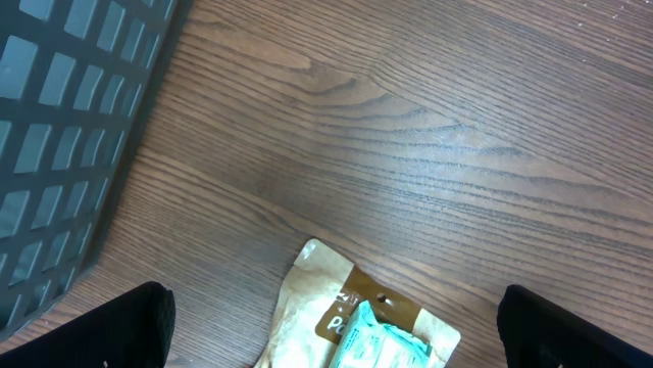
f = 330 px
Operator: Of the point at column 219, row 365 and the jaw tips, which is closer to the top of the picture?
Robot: the jaw tips
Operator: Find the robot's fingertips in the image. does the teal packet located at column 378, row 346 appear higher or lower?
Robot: lower
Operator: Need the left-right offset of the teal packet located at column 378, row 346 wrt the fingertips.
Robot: right 37 mm
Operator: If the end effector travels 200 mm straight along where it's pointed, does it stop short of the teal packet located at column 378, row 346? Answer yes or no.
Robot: no
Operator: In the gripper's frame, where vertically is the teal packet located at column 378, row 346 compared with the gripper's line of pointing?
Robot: down 145 mm
